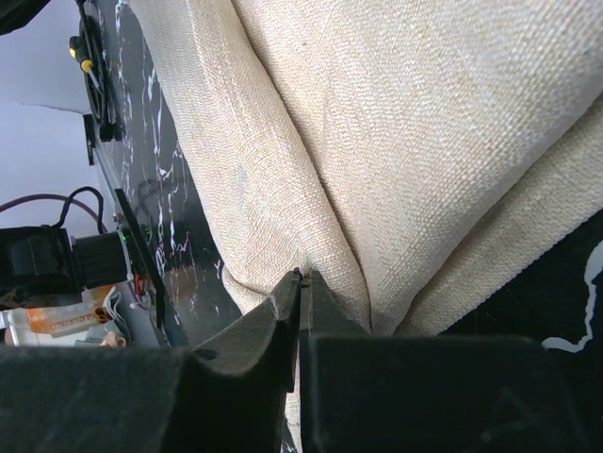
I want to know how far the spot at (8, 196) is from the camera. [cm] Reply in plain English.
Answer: Relative to the camera, the spot at (8, 196) sits at a depth of 68.4 centimeters.
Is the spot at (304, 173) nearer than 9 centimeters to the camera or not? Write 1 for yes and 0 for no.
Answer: 0
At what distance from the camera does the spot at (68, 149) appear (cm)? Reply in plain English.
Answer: The camera is separated from the spot at (68, 149) by 68.3 centimeters.
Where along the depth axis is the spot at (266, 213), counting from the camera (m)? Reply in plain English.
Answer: The distance from the camera to the spot at (266, 213) is 0.151 meters.
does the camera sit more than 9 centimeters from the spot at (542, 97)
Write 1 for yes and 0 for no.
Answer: 0
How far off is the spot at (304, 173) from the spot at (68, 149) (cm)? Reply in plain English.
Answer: The distance of the spot at (68, 149) from the spot at (304, 173) is about 67.6 centimeters.
